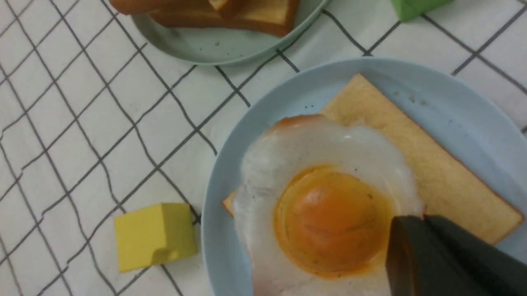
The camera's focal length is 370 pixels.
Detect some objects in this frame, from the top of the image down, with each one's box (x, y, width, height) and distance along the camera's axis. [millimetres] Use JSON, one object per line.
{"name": "green plate", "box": [131, 0, 198, 66], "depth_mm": 297}
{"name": "toasted bread slice", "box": [150, 0, 149, 36], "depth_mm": 261}
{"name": "light blue plate", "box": [202, 58, 325, 238], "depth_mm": 215}
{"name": "toasted bread slice", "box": [320, 74, 204, 169], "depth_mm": 202}
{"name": "toasted bread slice", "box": [222, 190, 14, 27], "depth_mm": 243}
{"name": "yellow cube", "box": [114, 203, 83, 69], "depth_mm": 238}

